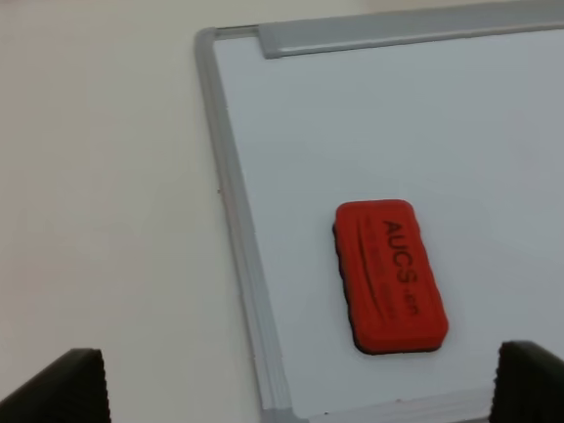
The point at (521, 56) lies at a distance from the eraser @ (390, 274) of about 0.30 meters.
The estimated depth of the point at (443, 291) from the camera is 0.41 meters.
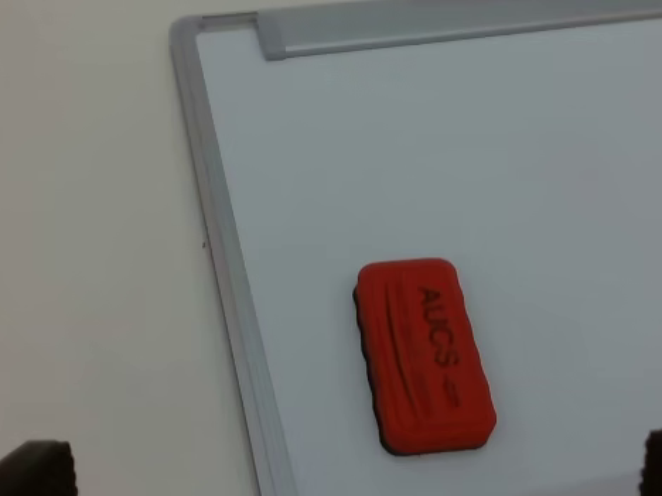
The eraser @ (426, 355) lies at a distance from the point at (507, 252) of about 0.11 meters.
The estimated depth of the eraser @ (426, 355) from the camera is 0.44 meters.
